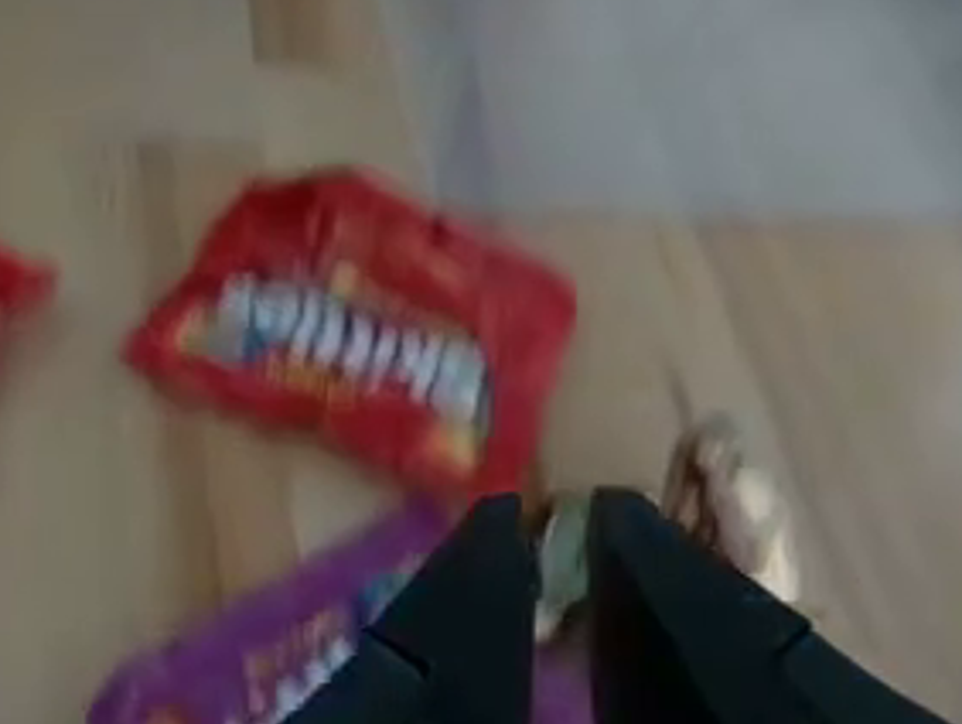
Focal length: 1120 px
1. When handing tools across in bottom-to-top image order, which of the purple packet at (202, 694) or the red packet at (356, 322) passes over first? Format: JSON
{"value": "the purple packet"}
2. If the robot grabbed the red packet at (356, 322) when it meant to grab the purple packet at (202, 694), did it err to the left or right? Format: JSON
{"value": "right"}
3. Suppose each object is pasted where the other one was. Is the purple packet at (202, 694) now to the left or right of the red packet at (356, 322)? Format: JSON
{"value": "right"}
